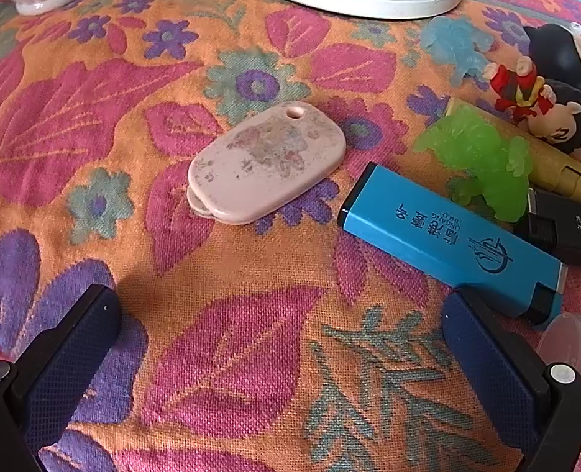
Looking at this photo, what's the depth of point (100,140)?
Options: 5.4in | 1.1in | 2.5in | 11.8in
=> 5.4in
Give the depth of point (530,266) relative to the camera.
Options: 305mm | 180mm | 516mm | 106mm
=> 106mm
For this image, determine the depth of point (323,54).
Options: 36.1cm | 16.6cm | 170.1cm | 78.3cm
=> 16.6cm
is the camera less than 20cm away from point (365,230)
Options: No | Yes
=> Yes
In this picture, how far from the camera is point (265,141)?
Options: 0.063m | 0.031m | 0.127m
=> 0.127m
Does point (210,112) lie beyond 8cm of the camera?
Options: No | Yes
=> Yes
